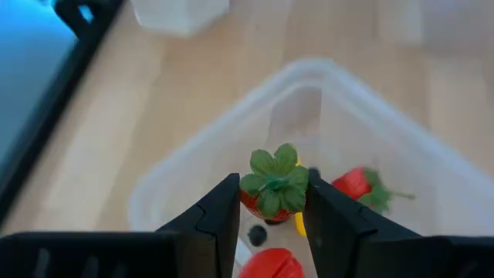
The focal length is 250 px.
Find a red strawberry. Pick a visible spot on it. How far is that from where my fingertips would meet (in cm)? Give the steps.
Where the fingertips would meet: at (272, 185), depth ≈ 11.0 cm
Red strawberry: at (272, 194), depth ≈ 9.2 cm
Ahead = object depth − fingertip depth = 9.2 − 11.0 = -1.8 cm
Right of the fingertips ≈ -0.2 cm
Down from the fingertips ≈ 0.0 cm
Distance = √(ahead² + right² + down²) = √((-1.8)² + (-0.2)² + 0.0²) = 1.8 cm
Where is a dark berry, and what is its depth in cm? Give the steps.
Position in the image: (256, 233)
Opposite edges: (250, 228), (264, 242)
Size in the image = √((264 − 250)² + (242 − 228)²) = 20 px
Real size ≈ 1.4 cm
Distance = focal length × real size ÷ size in the image = 250 × 1.4 ÷ 20 = 17.5 cm
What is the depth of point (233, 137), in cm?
22.3
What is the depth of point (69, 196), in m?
0.225
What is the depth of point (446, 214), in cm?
17.6
